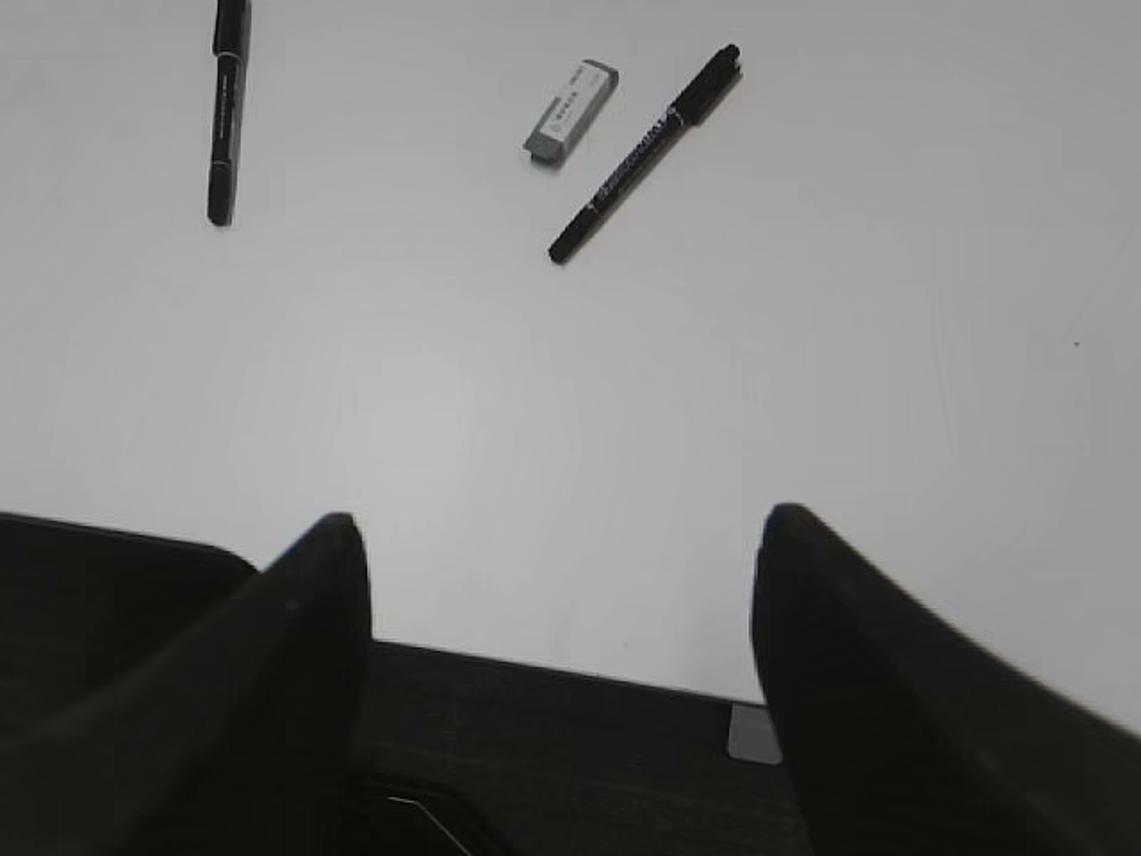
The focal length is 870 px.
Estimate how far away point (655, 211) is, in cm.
38.2
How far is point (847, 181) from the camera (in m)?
0.385
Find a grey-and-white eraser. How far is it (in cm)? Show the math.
Position in the image: (576, 106)
Edges: (555, 100), (590, 124)
Size in pixels = sqrt((590 - 555)**2 + (124 - 100)**2) = 42 px
Real size ~ 1.9 cm
Depth = focal length * real size / size in pixels = 870 * 1.9 / 42 = 39.4 cm
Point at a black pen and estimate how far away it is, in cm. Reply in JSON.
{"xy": [699, 97], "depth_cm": 39.5}
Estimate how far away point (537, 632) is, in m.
0.312
